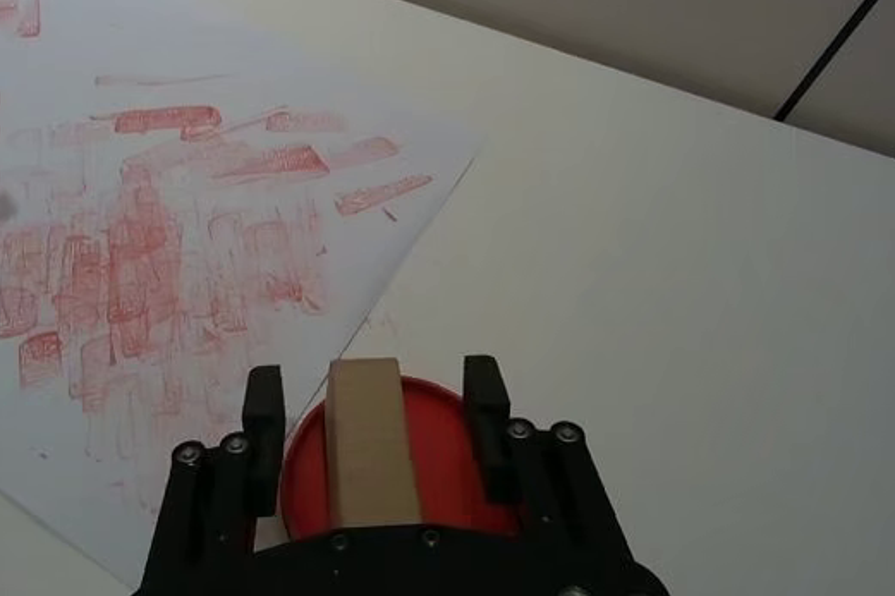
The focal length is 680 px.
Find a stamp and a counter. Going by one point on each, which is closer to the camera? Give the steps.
Stamp: pixel (366, 445), depth ≈ 14.3 cm
Counter: pixel (700, 280), depth ≈ 26.3 cm
Depths: 14.3 < 26.3
Closer to the camera: stamp
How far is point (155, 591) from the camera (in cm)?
10.2
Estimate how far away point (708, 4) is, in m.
0.320
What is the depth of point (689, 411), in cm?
22.7
